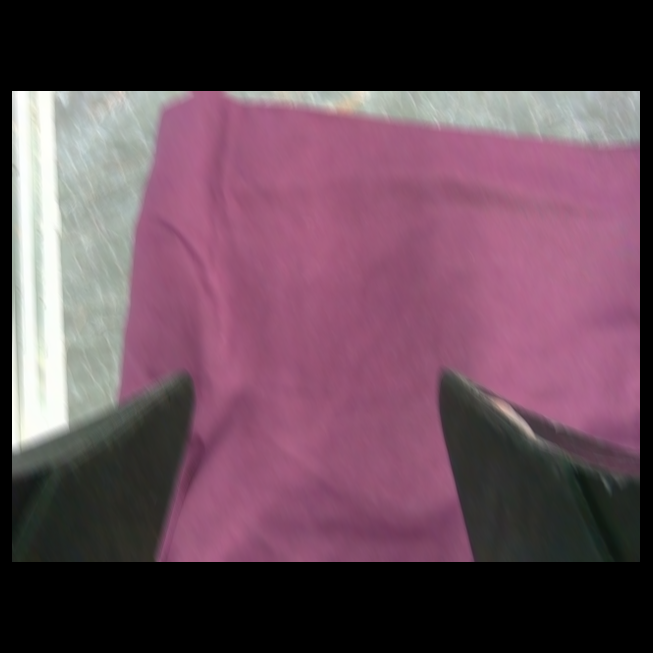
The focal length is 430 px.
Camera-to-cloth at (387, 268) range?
26.8 cm
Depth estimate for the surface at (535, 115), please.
33.6 cm
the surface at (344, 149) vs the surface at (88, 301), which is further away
the surface at (88, 301)
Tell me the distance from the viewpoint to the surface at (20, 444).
35.6 cm
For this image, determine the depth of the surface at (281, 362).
27.5 cm
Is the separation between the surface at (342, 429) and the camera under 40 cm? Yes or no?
yes
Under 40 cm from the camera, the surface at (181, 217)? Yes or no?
yes
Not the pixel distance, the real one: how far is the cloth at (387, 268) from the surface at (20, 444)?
34.1 cm
